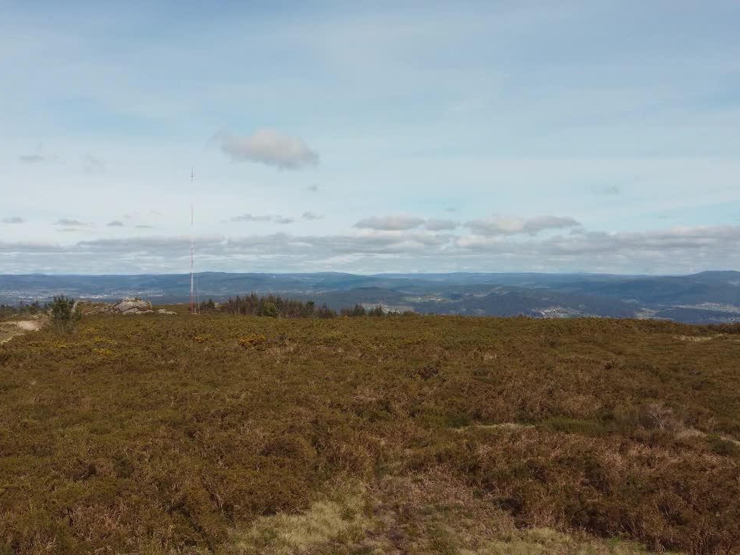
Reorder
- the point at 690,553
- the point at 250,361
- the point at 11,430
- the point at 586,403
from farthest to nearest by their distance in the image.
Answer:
the point at 250,361 → the point at 586,403 → the point at 11,430 → the point at 690,553

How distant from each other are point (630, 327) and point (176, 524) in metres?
34.8

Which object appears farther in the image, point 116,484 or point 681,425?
point 681,425

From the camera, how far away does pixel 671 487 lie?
11.4 metres

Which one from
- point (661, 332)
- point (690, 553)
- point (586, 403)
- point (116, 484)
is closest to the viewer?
point (690, 553)

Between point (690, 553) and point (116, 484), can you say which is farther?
point (116, 484)

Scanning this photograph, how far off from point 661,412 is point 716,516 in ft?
22.1

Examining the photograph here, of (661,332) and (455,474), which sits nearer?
(455,474)

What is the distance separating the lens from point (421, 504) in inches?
458

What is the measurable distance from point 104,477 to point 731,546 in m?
14.5

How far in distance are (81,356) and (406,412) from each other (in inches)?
816

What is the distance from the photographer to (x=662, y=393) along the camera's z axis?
1921 cm

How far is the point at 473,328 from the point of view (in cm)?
3674

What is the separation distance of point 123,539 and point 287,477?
164 inches

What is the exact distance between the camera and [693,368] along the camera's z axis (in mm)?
22399

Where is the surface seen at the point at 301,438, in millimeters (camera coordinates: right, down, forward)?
(-2234, 5197, 14665)

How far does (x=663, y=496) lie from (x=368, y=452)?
7787mm

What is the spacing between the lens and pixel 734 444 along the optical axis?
46.5 feet

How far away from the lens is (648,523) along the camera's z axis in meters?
10.3

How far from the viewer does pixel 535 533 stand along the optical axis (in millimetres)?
10340

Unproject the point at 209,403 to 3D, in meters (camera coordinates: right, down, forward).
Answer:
(-6.38, 5.02, 17.98)

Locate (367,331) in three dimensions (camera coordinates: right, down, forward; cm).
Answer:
(-25, 431, 3624)

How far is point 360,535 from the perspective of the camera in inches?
400
